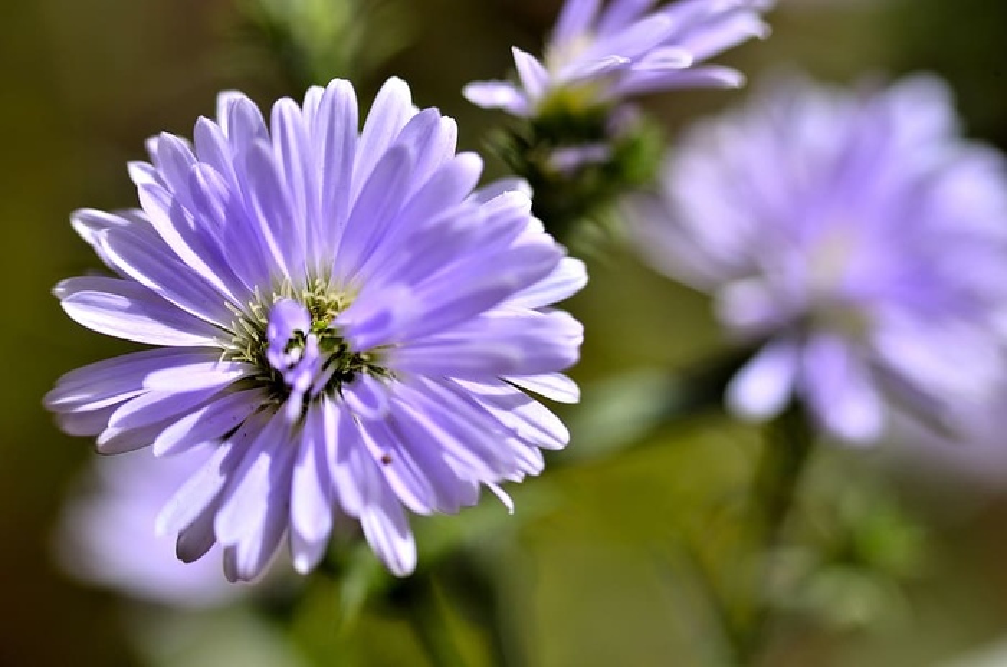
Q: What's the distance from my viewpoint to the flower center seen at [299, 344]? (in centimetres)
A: Approximately 10.7 cm.
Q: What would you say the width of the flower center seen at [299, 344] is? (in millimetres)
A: Approximately 10 mm.
